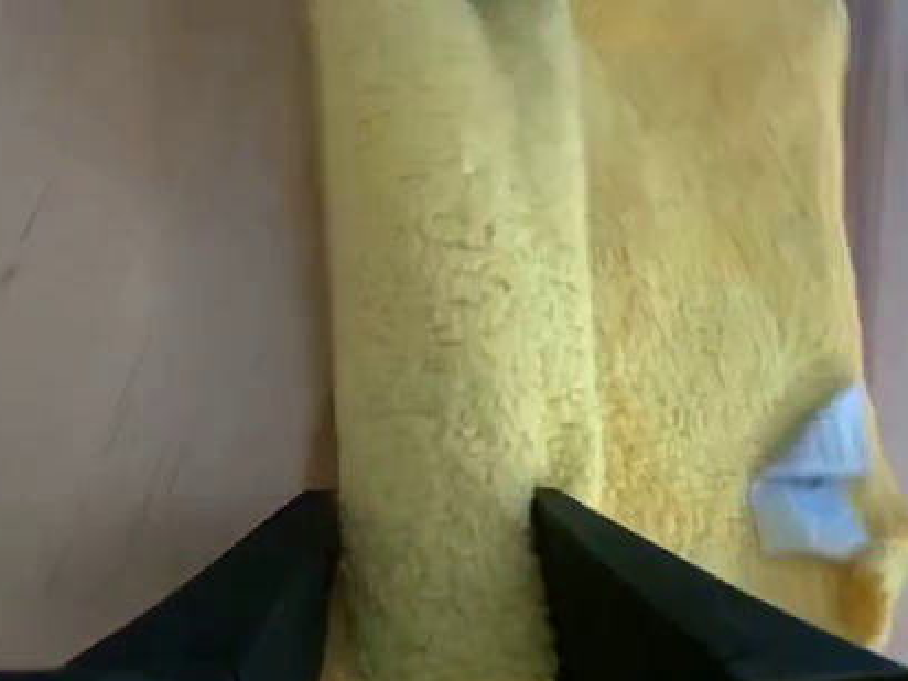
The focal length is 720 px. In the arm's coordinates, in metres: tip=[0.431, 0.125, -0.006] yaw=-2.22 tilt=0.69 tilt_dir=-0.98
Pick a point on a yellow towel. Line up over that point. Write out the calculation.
Yellow towel: at (591, 278)
Spot straight below the gripper: (425, 521)
Offset right in the picture ≈ 0.030 m
Offset up in the picture ≈ 0.043 m
Picture right, in the arm's axes = (cos(yaw), sin(yaw)) = (cos(-2.22), sin(-2.22)) = (-0.605, -0.797)
Picture up, in the arm's axes = (-sin(yaw), cos(yaw)) = (0.797, -0.605)
Move = offset right * picture right + offset up * picture up = 0.030 * (-0.605, -0.797) + 0.043 * (0.797, -0.605) = (0.016, -0.050) m
New position = tip + move = (0.431, 0.125) + (0.016, -0.050) = (0.447, 0.075) m
Length of the move = sqrt(0.016^2 + (-0.050)^2) = 0.052 m
Lined up to begin with (within 0.02 m)? 0.052 >= 0.02, so no
